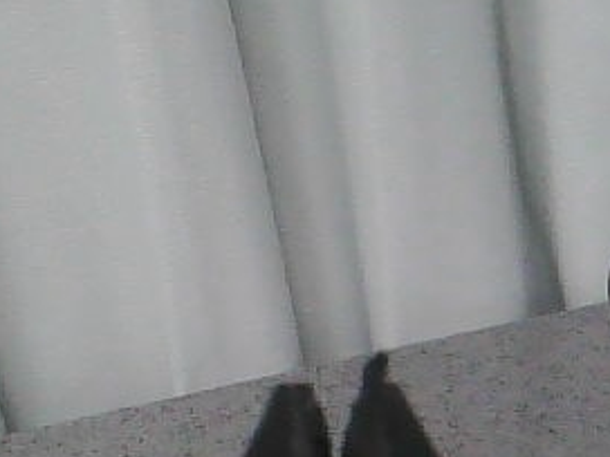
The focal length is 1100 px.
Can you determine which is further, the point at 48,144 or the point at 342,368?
the point at 342,368

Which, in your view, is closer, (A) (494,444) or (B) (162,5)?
(B) (162,5)

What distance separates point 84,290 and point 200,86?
14.2 cm

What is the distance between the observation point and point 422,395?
583 millimetres

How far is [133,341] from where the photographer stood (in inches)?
23.71

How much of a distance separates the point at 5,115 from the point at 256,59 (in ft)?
0.419

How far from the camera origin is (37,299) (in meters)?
0.598

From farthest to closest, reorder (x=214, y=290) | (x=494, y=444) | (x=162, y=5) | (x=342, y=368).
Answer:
(x=342, y=368) > (x=214, y=290) > (x=494, y=444) > (x=162, y=5)

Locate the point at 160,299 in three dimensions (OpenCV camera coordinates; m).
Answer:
(-0.075, 0.036, 0.579)

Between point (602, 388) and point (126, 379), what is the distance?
0.830ft

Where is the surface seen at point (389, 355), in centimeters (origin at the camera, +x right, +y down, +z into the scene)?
(4.7, 7.0, 62.2)

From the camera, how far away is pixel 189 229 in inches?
21.78

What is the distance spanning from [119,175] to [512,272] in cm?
22.9

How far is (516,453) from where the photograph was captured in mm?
532

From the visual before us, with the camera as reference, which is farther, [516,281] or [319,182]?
[516,281]

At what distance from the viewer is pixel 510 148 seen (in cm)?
60.9

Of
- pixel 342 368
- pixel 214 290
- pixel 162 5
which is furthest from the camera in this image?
pixel 342 368

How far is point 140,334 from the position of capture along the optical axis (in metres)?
0.598

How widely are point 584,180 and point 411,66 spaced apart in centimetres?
12.9

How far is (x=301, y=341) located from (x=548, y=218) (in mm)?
157

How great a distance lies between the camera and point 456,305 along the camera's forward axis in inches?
24.61

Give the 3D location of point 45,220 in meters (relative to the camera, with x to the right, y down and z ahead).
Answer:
(-0.134, -0.004, 0.578)

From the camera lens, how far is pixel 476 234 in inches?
24.01
